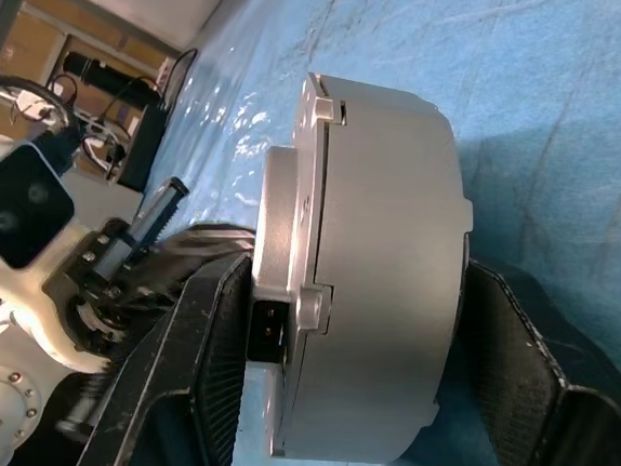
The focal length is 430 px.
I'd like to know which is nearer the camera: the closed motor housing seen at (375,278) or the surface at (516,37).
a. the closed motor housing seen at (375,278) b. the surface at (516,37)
a. the closed motor housing seen at (375,278)
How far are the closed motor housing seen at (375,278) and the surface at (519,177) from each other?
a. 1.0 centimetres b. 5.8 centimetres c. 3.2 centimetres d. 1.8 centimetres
b. 5.8 centimetres
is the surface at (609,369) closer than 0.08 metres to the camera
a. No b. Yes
b. Yes
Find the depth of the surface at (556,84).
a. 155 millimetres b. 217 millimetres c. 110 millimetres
c. 110 millimetres
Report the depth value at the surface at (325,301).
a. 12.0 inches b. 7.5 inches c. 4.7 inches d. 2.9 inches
d. 2.9 inches
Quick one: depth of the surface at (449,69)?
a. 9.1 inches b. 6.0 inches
b. 6.0 inches
